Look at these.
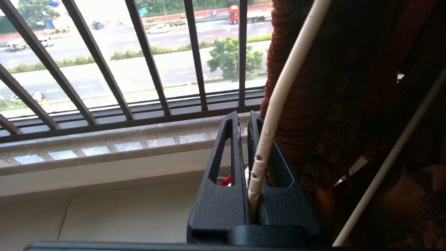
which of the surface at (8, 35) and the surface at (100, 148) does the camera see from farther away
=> Of the surface at (8, 35) and the surface at (100, 148), the one with the larger depth is the surface at (100, 148).
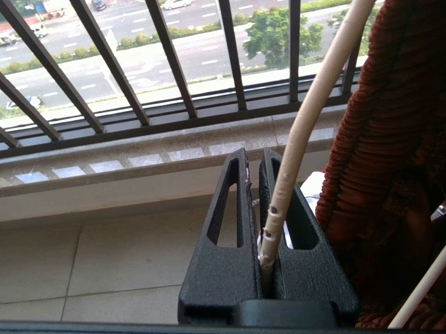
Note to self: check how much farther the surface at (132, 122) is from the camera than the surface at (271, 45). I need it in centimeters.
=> The surface at (132, 122) sits deeper in the scene than the surface at (271, 45), by 14.3cm.
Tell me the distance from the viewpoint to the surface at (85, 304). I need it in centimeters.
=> Seen from the camera, the surface at (85, 304) lies at a depth of 91.8cm.
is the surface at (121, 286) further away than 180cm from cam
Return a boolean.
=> False
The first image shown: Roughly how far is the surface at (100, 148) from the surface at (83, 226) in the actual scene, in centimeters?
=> Measured point to point, the surface at (100, 148) and the surface at (83, 226) are 34.8cm apart.
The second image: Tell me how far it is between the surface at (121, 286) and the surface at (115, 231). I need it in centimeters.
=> The distance from the surface at (121, 286) to the surface at (115, 231) is 19.6cm.
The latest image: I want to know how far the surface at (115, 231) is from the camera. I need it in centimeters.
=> The camera sees the surface at (115, 231) at a depth of 105.3cm.
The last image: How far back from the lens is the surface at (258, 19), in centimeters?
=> From the lens, the surface at (258, 19) is about 69.0cm away.
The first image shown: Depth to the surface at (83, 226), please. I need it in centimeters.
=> The z-distance from the camera to the surface at (83, 226) is 90.1cm.
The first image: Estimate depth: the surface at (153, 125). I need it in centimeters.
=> The distance between the lens and the surface at (153, 125) is 87.5cm.
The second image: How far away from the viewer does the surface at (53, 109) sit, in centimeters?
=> The range from the camera to the surface at (53, 109) is 86.2cm.
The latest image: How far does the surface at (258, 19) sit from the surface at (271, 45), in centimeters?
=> Measured in 3D, the distance from the surface at (271, 45) to the surface at (258, 19) is 7.4cm.
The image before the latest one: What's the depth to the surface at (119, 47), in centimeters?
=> The range from the camera to the surface at (119, 47) is 67.6cm.
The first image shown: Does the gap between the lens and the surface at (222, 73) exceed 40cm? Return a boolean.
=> True
